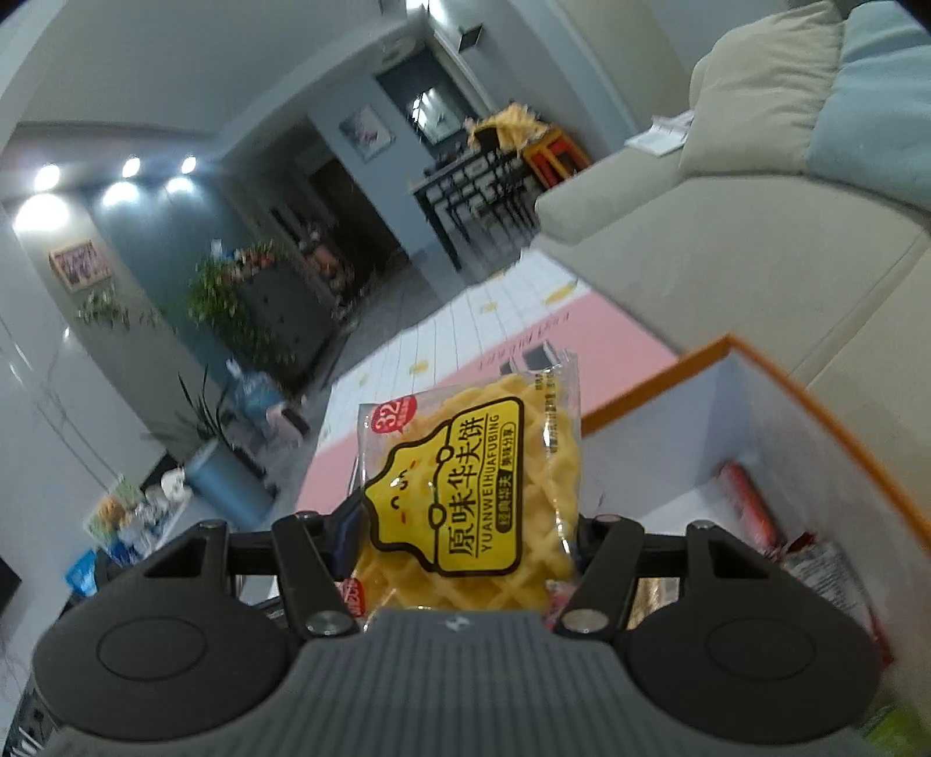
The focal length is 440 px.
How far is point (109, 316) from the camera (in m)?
1.87
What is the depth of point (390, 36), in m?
3.24
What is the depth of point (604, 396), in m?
0.45
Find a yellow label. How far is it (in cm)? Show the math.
Location: (444, 500)
Edge pixels: (443, 423), (443, 574)
Span in pixels = 574 - 423 = 151 px
True span ≈ 4.0 cm
Depth = focal length * true span / span in pixels = 440 * 4.0 / 151 = 11.7 cm
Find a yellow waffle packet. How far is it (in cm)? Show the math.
Location: (470, 474)
Edge pixels: (363, 490), (578, 482)
Span in pixels = sqrt((578 - 363)^2 + (490 - 482)^2) = 215 px
True span ≈ 5.6 cm
Depth = focal length * true span / span in pixels = 440 * 5.6 / 215 = 11.5 cm
